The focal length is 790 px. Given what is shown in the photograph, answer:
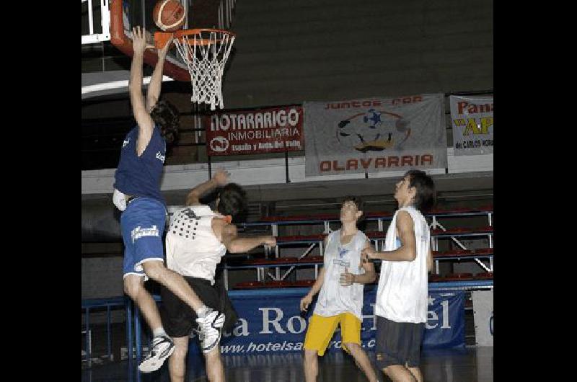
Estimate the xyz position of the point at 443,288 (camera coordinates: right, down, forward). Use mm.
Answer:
(2537, 1595, 12875)

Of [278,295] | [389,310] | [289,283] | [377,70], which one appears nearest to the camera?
[389,310]

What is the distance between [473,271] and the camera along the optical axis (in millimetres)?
22312

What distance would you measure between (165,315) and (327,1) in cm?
1579

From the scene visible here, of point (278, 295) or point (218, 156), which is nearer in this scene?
point (278, 295)

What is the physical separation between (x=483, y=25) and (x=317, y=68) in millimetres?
4264

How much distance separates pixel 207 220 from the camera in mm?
6984

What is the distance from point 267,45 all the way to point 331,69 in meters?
1.90

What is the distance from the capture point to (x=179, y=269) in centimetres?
699

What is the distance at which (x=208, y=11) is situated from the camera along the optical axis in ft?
37.1

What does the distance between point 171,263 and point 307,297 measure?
70.3 inches

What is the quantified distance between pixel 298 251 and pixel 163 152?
16.0 m

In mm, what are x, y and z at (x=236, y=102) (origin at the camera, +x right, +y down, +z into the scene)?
(-1305, -2205, 19688)

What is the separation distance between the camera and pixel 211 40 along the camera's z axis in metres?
9.10

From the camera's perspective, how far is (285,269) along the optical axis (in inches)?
832

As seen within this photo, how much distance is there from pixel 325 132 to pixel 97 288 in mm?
10010

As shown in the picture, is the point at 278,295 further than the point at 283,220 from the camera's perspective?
No

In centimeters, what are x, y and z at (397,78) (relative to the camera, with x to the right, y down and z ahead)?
(267, -278, 1942)

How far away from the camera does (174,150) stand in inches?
793

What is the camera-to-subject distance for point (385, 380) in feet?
30.7

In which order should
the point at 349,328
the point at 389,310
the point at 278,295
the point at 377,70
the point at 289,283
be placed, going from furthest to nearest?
the point at 377,70 > the point at 289,283 > the point at 278,295 > the point at 349,328 > the point at 389,310

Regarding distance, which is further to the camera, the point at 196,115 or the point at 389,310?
the point at 196,115

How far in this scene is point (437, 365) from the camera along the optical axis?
10.8 m
